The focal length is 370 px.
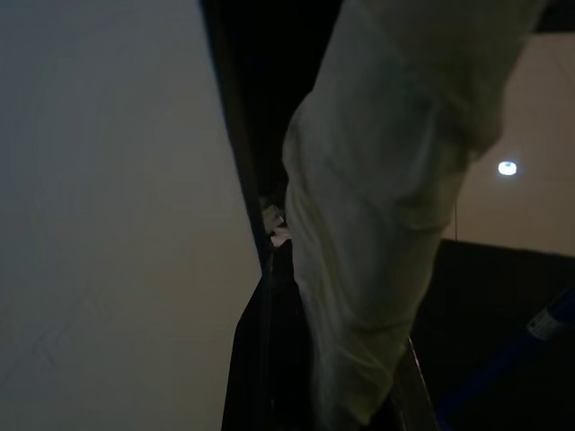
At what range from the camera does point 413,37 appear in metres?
0.051

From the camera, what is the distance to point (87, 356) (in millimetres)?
272

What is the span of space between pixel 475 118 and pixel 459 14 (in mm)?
15

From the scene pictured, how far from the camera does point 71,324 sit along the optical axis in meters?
0.256

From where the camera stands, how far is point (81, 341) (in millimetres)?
266

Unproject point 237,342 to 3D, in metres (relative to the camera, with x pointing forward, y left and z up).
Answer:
(0.075, 0.011, -0.026)

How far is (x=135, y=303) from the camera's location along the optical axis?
1.034 ft

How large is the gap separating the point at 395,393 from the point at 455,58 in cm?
5.6

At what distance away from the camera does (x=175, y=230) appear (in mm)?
362

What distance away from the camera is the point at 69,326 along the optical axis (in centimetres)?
25.5

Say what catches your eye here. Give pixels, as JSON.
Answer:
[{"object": "pale handle", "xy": [377, 224]}]

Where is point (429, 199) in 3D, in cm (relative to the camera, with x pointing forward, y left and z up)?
(5.7, -2.2, 0.2)

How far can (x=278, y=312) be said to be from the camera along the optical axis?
71 millimetres
